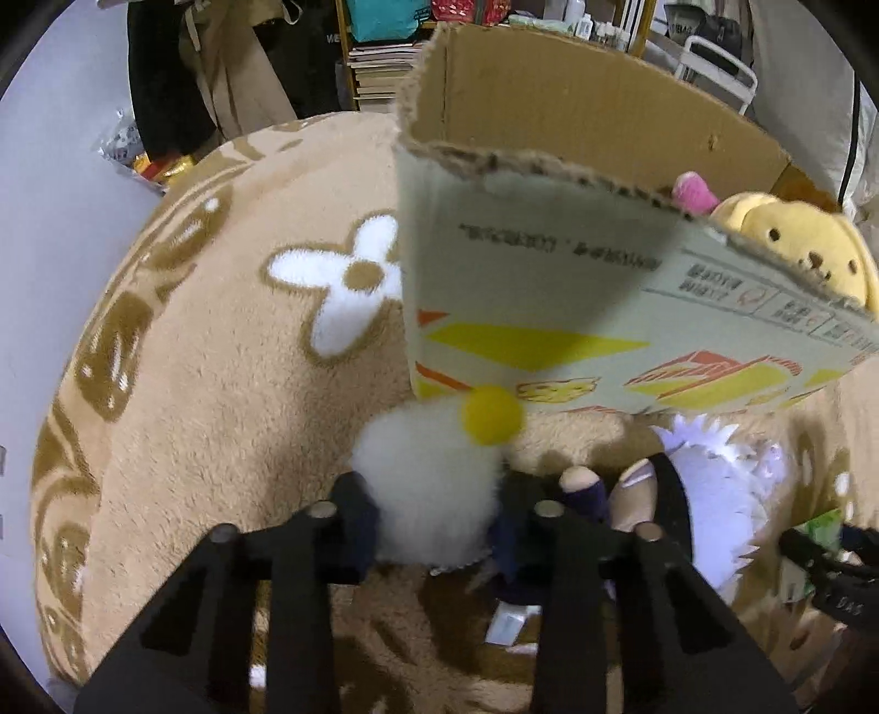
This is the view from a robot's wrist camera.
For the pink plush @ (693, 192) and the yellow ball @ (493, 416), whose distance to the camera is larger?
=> The pink plush.
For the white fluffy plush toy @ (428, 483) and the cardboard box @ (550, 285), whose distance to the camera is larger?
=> The white fluffy plush toy.
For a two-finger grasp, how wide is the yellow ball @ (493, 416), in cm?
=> 2.1 cm.
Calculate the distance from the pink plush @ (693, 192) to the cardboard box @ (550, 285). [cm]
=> 17.0 cm.
